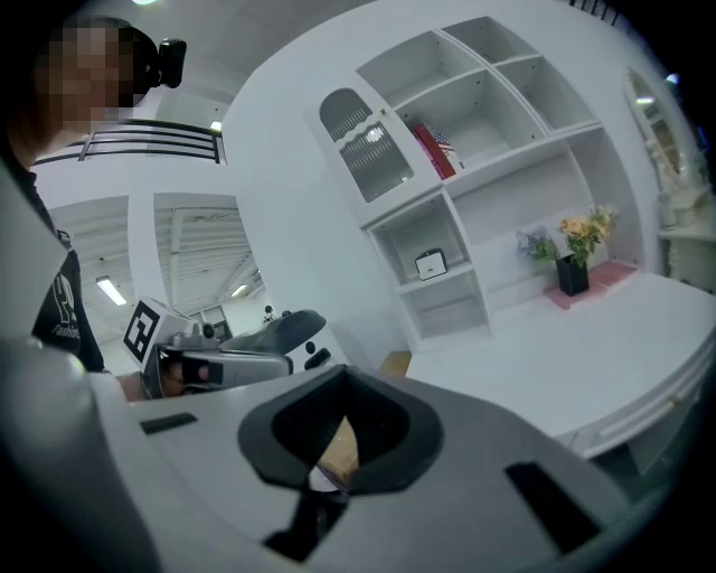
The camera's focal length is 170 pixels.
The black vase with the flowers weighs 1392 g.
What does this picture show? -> It shows a gripper's view of a white desk and shelves with flowers and books, with a person holding a marked device on the left.
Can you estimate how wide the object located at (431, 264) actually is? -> 0.090 metres
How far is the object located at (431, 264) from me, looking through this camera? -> 0.511 metres
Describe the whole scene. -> A wide-angle view from a gripper shows a white desk with a shelving unit above it, holding a few books, a small white item with a dark edge, and flowers in a black vase on a pink mat. On the left, a person in a dark top with a blurred face is holding a device with a black-and-white marker on it. The gripper's grey and black parts fill the bottom of the picture.
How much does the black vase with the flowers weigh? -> The black vase with the flowers weighs 1392 g.
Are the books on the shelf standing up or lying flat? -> They are standing up, leaning to one side.
